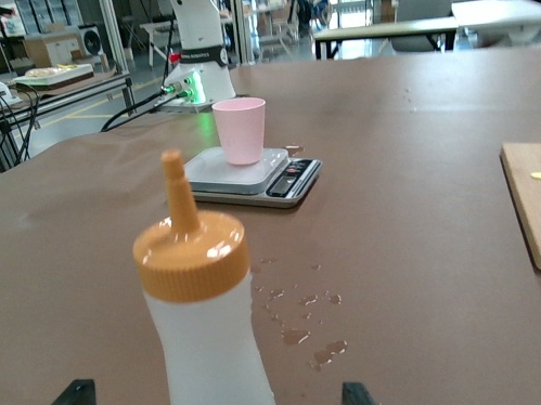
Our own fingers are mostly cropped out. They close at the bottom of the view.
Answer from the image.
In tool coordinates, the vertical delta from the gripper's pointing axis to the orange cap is 0.050 m up.
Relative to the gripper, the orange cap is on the left.
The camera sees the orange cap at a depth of 0.177 m.
